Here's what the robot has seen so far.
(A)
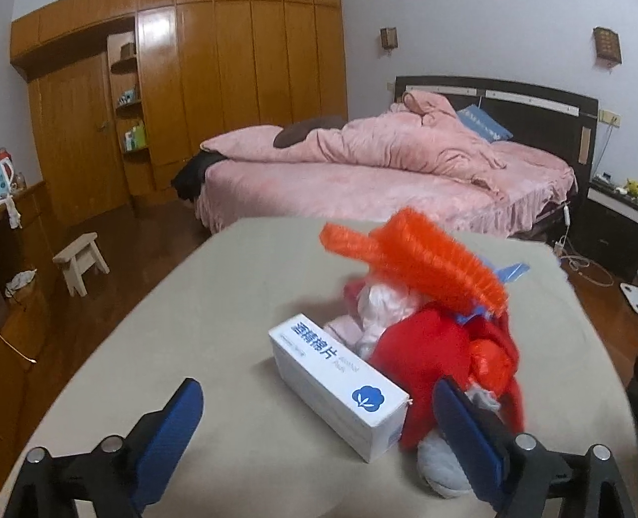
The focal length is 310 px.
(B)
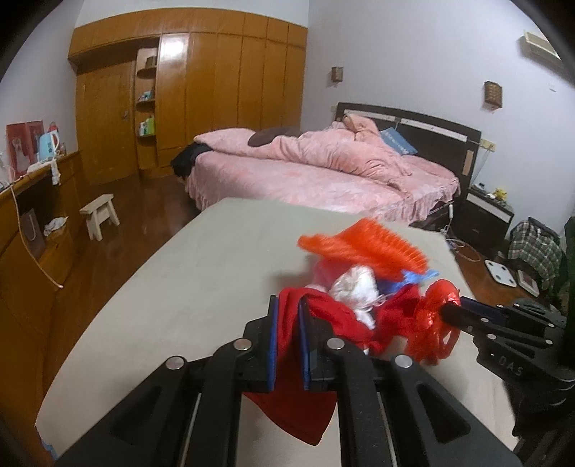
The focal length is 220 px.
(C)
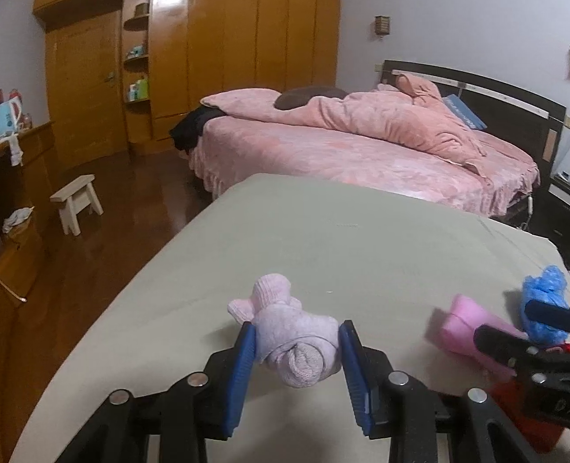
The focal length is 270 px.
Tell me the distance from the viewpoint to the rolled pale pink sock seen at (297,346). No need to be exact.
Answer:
0.1 m
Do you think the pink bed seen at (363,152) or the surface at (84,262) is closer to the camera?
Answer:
the pink bed seen at (363,152)
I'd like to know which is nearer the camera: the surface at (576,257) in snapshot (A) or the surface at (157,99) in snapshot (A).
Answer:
the surface at (576,257) in snapshot (A)
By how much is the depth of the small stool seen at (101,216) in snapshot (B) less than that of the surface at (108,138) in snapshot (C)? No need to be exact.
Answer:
1.4 m
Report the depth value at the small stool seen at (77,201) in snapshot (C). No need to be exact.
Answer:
1.3 m
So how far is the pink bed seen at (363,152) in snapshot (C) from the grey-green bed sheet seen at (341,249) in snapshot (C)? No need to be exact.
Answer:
0.6 m
